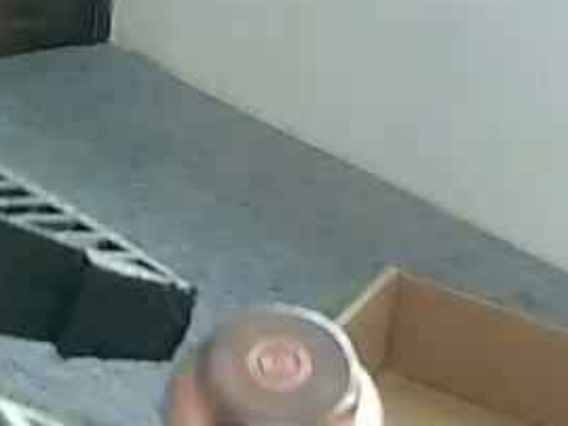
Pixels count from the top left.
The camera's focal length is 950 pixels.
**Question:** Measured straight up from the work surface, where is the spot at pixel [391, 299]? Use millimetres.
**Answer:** 50 mm.

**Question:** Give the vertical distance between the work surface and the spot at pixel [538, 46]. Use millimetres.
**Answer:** 129 mm.

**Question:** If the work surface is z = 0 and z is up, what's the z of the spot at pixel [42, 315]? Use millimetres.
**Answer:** 170 mm.

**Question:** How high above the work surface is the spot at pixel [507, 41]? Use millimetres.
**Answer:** 127 mm.

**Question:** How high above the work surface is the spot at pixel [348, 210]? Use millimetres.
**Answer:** 0 mm.

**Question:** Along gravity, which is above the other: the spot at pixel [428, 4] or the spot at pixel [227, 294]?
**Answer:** The spot at pixel [428, 4].

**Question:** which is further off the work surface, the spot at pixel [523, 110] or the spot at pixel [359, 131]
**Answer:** The spot at pixel [523, 110].

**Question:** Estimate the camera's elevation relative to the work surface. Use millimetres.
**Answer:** 237 mm.

